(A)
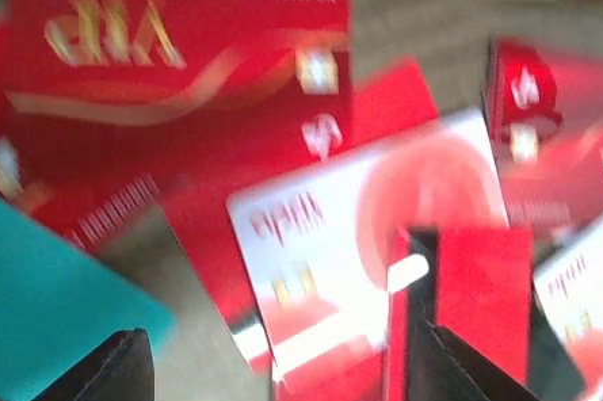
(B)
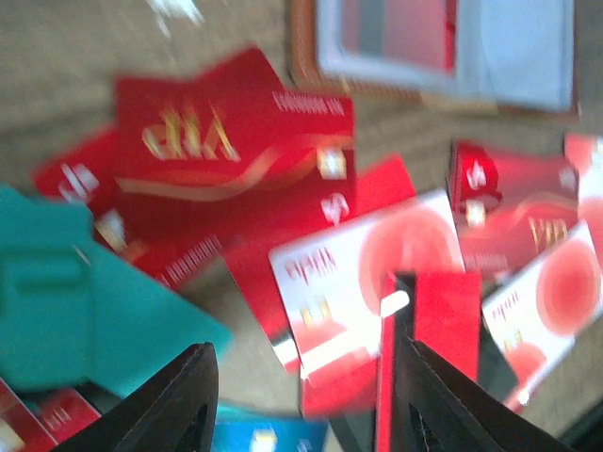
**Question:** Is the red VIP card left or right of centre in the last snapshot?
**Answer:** Right

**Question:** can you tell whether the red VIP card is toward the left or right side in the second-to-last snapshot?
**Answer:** Right

